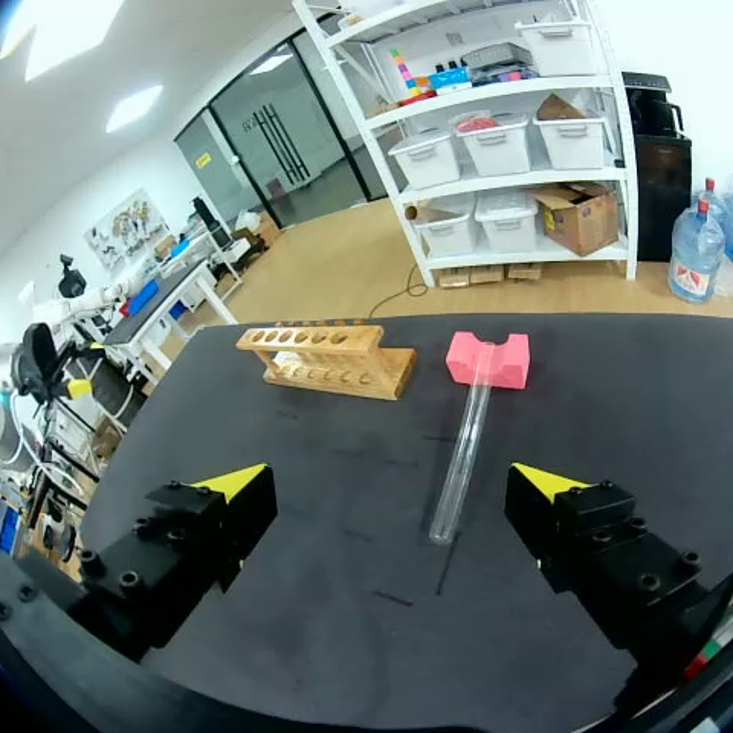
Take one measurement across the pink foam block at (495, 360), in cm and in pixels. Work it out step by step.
True size: about 8.5 cm
Edge pixels: (446, 358), (529, 362)
Apparent size = sqrt((529 - 446)^2 + (362 - 358)^2) = 83 px
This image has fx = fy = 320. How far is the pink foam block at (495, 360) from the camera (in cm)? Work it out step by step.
Distance from the camera = focal length * true size / apparent size = 320 * 8.5 / 83 = 32.8 cm
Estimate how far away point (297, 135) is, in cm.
296.8
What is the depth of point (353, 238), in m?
2.806
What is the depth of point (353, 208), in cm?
348.1
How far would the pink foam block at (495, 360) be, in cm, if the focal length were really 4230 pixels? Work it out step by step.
Distance from the camera = focal length * true size / apparent size = 4230 * 8.5 / 83 = 433.2 cm
